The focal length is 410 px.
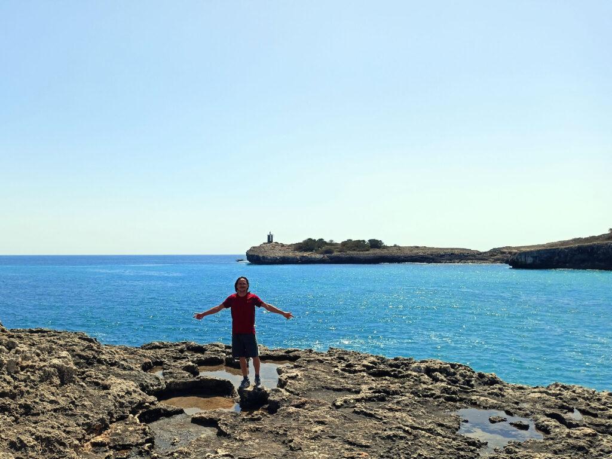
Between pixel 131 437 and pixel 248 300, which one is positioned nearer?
pixel 131 437

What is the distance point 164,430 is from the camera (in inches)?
321

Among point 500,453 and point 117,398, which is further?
point 117,398

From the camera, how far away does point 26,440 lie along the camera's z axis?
22.2 ft

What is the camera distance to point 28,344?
33.3ft

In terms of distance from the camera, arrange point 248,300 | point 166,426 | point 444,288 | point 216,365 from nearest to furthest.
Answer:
point 166,426 → point 248,300 → point 216,365 → point 444,288

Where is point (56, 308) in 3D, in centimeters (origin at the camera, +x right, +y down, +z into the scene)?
(-2475, 780, 4066)

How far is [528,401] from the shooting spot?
32.8ft

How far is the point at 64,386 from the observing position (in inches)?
348

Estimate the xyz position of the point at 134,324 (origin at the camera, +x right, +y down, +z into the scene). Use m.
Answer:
(-12.94, 7.18, 30.88)

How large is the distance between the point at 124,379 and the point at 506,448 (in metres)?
8.58

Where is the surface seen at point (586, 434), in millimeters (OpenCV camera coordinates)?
(5492, 4026, 8039)

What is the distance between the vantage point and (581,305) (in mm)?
43250

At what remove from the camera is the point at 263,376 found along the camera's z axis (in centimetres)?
1181

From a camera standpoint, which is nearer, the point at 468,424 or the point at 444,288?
the point at 468,424

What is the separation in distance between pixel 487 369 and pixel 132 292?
49.6 meters

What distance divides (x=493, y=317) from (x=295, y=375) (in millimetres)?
30538

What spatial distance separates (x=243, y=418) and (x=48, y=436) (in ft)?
11.3

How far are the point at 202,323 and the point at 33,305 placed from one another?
2219 cm

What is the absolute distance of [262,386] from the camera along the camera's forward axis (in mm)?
9656

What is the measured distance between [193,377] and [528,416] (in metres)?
8.31

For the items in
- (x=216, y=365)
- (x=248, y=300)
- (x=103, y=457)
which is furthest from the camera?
(x=216, y=365)

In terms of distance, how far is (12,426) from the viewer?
7.13m
